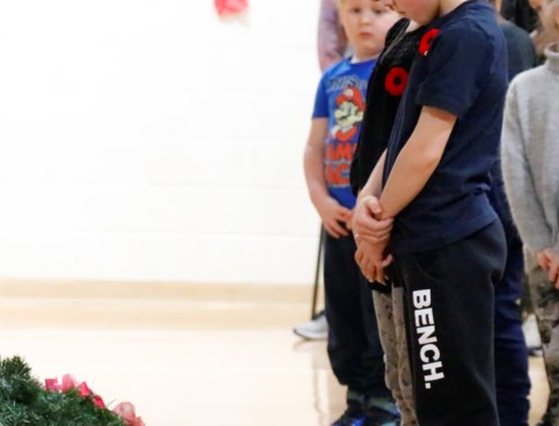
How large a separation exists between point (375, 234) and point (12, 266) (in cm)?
1059

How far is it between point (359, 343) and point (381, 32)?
96 centimetres

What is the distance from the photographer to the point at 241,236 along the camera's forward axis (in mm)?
15428

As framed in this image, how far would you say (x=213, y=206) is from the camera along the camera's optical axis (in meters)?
15.4

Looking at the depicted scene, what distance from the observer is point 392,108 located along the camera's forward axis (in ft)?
16.5

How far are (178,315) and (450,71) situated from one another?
9.56m

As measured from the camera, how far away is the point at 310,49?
1534 cm

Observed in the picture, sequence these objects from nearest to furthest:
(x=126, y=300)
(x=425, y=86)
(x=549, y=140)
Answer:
(x=425, y=86), (x=549, y=140), (x=126, y=300)

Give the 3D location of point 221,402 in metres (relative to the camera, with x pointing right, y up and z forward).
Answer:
(-0.18, -0.58, 9.04)

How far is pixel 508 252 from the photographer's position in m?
7.57

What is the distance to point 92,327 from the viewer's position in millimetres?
12664

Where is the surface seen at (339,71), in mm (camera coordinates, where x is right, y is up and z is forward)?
(153, 360, 7530)

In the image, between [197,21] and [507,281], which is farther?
[197,21]

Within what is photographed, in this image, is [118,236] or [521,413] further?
[118,236]

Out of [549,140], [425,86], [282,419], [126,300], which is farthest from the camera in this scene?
[126,300]

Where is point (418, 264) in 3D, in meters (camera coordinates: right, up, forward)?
(0.22, -0.08, 4.68)

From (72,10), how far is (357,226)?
1056cm

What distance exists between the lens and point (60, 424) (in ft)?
15.4

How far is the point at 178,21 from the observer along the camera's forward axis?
1529 centimetres

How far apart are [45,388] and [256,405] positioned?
13.5ft

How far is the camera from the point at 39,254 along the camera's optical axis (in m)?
15.2

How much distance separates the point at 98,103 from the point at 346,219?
8073 millimetres

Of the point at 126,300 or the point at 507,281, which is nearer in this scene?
the point at 507,281
